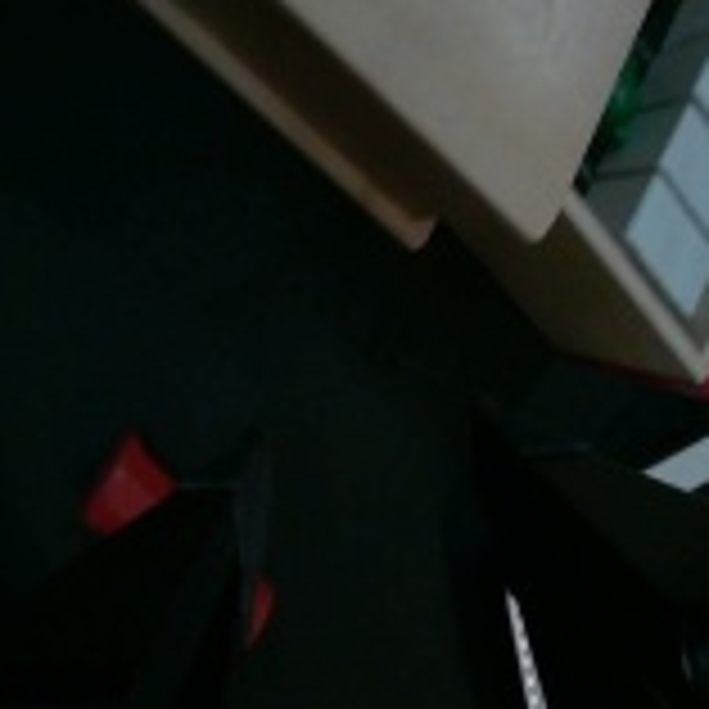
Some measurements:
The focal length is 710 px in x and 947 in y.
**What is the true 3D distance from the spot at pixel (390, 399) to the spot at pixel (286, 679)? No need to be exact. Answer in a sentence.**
The spot at pixel (390, 399) and the spot at pixel (286, 679) are 11cm apart.

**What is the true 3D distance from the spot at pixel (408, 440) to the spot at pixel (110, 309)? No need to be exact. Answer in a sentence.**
The spot at pixel (408, 440) and the spot at pixel (110, 309) are 14cm apart.

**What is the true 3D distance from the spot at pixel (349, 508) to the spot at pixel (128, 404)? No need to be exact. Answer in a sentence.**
The spot at pixel (349, 508) and the spot at pixel (128, 404) are 10cm apart.

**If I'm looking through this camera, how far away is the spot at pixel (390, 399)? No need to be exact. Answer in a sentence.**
The camera's distance to the spot at pixel (390, 399) comes out to 32cm.

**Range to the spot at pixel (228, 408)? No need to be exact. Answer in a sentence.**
From the lens, the spot at pixel (228, 408) is about 31cm away.

